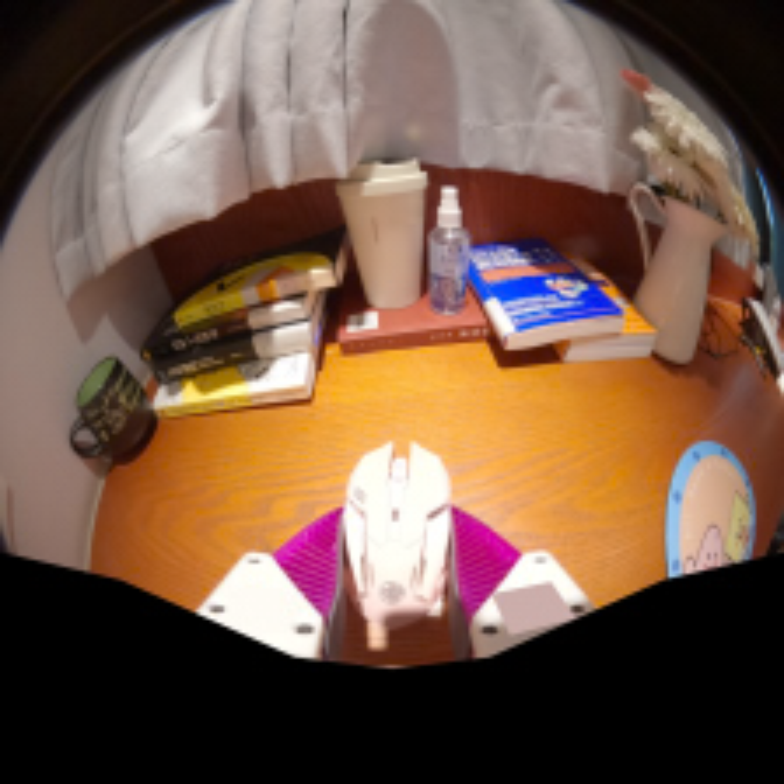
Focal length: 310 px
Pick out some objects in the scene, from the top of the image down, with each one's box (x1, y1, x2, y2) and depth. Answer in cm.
white paper cup: [336, 161, 427, 308]; 24.2 cm
clear spray bottle: [427, 186, 472, 315]; 26.5 cm
blue book: [469, 238, 623, 350]; 28.9 cm
red book: [336, 270, 490, 354]; 32.1 cm
yellow and black book: [154, 350, 315, 416]; 27.4 cm

